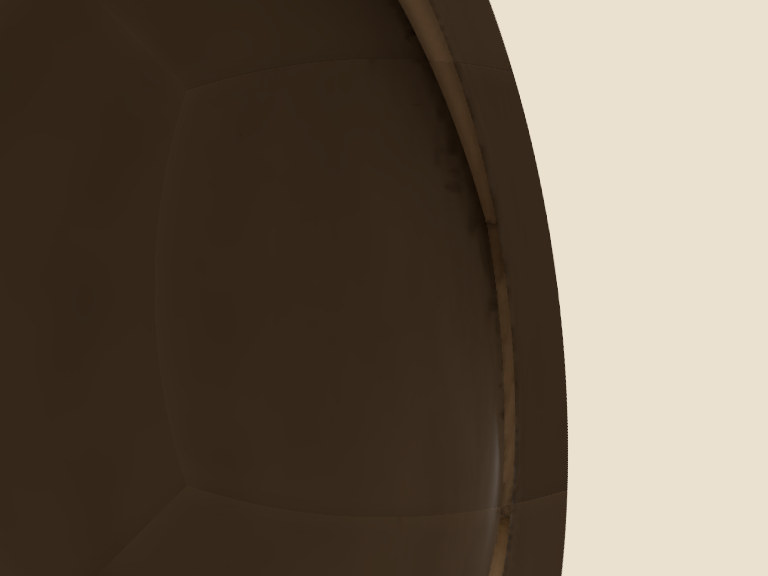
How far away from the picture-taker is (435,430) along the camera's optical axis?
25.8 cm

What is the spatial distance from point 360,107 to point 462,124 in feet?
3.728

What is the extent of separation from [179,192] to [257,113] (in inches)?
2.11

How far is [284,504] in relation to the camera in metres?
0.082

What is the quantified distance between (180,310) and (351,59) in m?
0.234

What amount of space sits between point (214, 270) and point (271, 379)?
1.64 inches

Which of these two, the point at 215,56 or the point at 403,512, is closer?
the point at 215,56

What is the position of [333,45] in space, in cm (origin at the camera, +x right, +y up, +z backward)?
(-3.8, 18.1, -16.3)

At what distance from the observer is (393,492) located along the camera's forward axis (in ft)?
0.527

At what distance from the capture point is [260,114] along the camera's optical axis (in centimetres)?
9.8

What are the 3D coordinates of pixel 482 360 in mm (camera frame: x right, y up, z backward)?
(244, -180, -681)

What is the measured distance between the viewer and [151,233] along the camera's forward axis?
0.058 meters

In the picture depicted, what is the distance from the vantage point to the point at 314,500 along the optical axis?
9.7 cm

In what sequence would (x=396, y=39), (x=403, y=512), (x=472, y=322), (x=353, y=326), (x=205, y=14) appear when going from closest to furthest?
(x=205, y=14), (x=353, y=326), (x=403, y=512), (x=396, y=39), (x=472, y=322)

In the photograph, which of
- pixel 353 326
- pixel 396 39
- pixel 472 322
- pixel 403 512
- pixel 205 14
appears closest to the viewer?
pixel 205 14

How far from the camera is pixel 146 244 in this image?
0.187 ft

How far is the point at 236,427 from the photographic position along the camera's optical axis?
0.075m

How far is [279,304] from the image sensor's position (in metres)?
0.102

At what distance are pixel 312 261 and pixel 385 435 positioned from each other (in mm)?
114

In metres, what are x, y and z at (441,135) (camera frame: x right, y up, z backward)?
(0.131, 0.347, -0.595)

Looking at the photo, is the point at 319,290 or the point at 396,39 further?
the point at 396,39

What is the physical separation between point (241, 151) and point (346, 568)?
197mm
